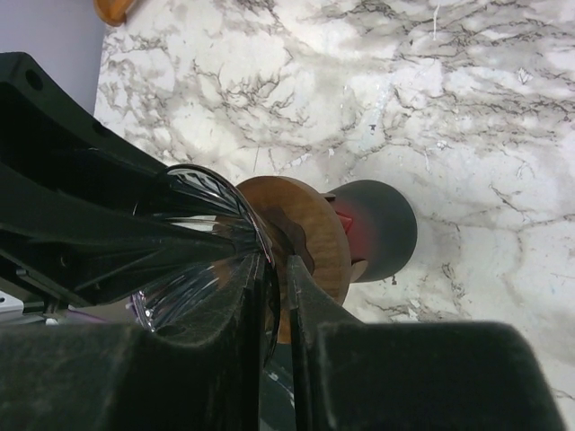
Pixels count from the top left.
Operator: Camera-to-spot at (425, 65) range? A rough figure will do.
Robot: 28 cm.
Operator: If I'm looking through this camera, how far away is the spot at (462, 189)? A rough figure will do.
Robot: Somewhere near 27 cm.
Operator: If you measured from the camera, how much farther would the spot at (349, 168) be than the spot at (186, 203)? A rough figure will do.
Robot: Roughly 14 cm farther from the camera.
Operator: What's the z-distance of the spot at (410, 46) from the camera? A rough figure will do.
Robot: Somewhere near 29 cm.
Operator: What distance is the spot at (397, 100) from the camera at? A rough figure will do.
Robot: About 30 cm.
